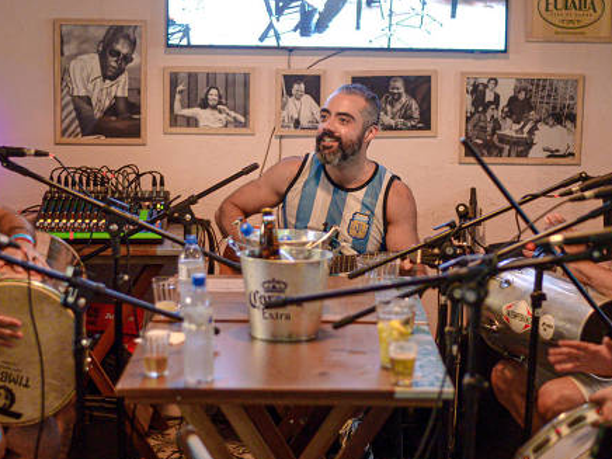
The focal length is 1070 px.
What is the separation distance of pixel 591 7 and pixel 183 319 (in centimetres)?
345

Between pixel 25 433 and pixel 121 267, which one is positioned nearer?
pixel 25 433

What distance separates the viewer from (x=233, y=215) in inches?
187

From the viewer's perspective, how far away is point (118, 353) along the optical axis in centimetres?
367

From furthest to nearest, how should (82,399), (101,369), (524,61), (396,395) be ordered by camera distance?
1. (524,61)
2. (101,369)
3. (82,399)
4. (396,395)

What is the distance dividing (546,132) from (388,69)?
34.7 inches

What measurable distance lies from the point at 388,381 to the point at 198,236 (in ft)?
9.75

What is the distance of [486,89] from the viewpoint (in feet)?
17.8

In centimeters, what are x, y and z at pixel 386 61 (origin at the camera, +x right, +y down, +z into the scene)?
(41, -86, 544)

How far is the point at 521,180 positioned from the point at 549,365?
182cm

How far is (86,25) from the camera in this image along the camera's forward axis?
213 inches

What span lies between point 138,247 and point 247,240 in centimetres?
149

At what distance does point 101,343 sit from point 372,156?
1.69 m

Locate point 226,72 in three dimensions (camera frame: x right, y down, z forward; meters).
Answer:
(-0.40, -0.79, 5.43)

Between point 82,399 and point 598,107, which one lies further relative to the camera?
point 598,107

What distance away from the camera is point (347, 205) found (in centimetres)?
469

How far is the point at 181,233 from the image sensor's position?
207 inches

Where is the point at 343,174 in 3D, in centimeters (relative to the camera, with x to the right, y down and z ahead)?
(16, -24, 474)

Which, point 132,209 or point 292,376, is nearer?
point 292,376

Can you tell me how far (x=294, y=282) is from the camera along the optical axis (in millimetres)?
2954

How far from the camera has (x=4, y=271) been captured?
3376mm

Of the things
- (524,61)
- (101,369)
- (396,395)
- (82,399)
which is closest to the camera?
(396,395)

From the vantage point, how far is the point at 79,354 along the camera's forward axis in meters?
3.11
